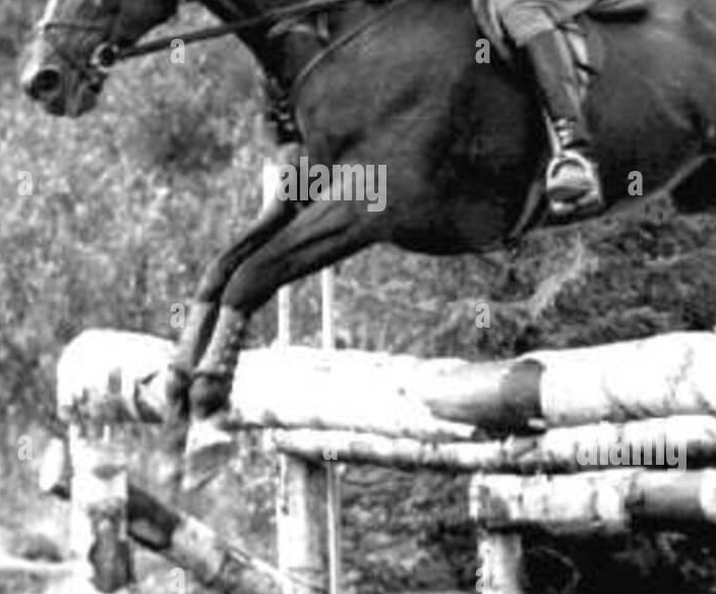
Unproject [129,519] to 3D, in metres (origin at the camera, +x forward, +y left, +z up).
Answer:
(8.76, 0.76, -0.74)

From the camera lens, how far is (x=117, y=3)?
28.1ft

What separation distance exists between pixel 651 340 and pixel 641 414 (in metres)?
0.21

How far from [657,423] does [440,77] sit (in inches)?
55.6

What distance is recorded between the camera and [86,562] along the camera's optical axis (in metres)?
8.59

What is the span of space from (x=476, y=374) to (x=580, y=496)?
136cm

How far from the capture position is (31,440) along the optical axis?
611 inches

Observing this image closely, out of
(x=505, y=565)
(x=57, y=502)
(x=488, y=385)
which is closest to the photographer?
(x=488, y=385)

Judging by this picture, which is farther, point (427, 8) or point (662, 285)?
point (662, 285)

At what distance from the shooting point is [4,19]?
23.5 metres

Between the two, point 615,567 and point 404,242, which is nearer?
point 404,242

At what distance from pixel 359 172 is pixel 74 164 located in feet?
26.9

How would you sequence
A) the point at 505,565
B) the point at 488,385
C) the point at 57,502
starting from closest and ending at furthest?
the point at 488,385, the point at 505,565, the point at 57,502

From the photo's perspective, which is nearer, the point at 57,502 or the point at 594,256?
the point at 594,256

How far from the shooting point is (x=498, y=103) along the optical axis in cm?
878

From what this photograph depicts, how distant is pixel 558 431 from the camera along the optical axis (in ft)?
30.0

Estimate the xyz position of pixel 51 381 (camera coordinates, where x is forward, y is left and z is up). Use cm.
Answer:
(1544, 179, -50)

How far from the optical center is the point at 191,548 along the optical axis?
904 cm

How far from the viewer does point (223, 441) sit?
8252 mm

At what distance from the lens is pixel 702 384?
7.06 metres

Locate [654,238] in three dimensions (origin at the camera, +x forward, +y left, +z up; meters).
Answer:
(10.63, -1.19, 0.24)

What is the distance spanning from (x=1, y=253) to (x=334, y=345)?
598 centimetres

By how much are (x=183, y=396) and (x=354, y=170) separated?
0.91 metres
